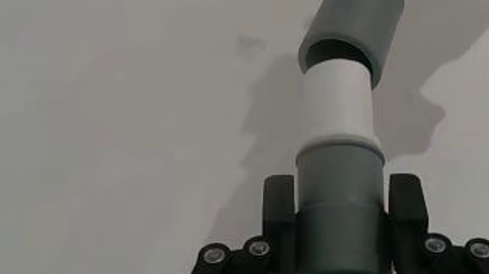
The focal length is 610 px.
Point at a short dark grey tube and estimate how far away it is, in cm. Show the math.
Position in the image: (344, 267)
Opposite edges: (297, 235), (382, 235)
Size in the image = 382 - 297 = 85 px
Real size ≈ 2.2 cm
Depth = focal length * real size / size in the image = 610 * 2.2 / 85 = 15.8 cm
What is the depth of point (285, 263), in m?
0.149
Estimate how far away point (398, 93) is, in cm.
33.6
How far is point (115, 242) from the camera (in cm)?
28.2
